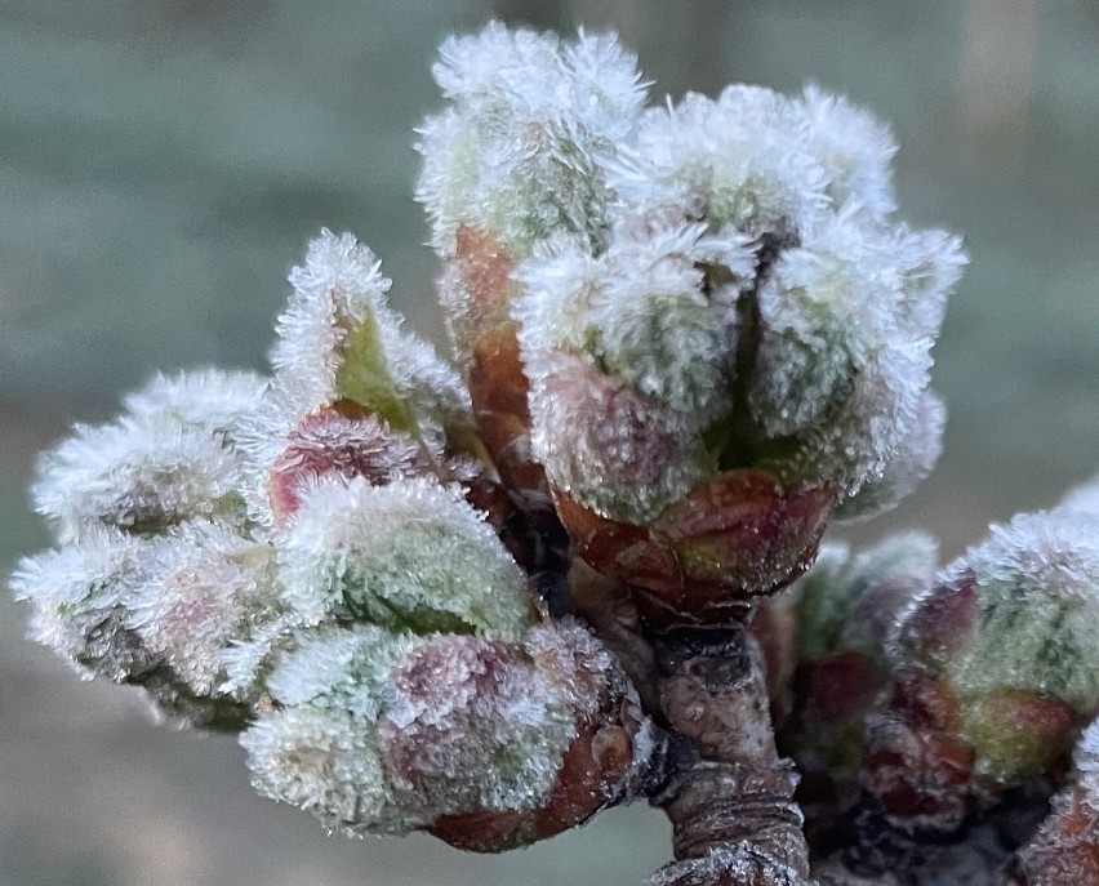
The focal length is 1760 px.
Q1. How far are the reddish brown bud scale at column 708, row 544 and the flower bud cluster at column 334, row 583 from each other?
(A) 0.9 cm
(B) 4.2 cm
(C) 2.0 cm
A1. A

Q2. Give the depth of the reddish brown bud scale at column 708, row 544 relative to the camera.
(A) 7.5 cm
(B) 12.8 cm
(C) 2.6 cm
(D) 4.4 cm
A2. D

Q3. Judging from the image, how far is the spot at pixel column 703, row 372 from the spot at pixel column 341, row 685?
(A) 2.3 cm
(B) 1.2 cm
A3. B

